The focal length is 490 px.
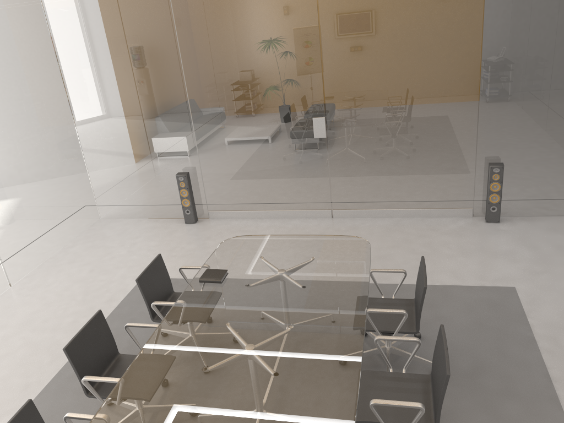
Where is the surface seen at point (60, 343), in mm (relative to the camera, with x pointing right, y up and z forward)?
(-2007, -1202, 4433)

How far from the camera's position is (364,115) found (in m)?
5.73

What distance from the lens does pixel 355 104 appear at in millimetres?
5701

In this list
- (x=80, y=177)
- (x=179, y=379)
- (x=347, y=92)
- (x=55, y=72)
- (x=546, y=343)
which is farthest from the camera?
(x=80, y=177)

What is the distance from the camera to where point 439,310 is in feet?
14.1

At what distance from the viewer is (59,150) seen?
20.8 feet

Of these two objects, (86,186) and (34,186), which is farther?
(86,186)

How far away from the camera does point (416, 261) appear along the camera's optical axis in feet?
16.8

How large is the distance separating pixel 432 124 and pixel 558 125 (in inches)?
52.1

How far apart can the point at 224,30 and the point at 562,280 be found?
4.42 m

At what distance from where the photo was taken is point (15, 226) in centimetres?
561

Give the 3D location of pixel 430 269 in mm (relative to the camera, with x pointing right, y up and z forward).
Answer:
(1507, -588, 4941)

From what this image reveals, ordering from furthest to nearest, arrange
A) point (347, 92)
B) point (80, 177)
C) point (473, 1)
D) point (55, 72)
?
point (80, 177)
point (55, 72)
point (347, 92)
point (473, 1)

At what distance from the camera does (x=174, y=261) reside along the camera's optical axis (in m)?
5.68

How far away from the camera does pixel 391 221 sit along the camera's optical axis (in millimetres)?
6077

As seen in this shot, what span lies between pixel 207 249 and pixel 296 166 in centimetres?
152

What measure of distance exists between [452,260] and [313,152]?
209 centimetres

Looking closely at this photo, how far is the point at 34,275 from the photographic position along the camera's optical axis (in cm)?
574

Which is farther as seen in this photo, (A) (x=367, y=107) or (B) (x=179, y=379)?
(A) (x=367, y=107)

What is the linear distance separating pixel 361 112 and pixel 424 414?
149 inches

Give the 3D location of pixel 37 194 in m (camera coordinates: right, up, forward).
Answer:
(-2.98, 0.20, 5.95)

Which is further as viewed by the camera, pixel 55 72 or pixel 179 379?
pixel 55 72

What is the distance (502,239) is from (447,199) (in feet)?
2.72
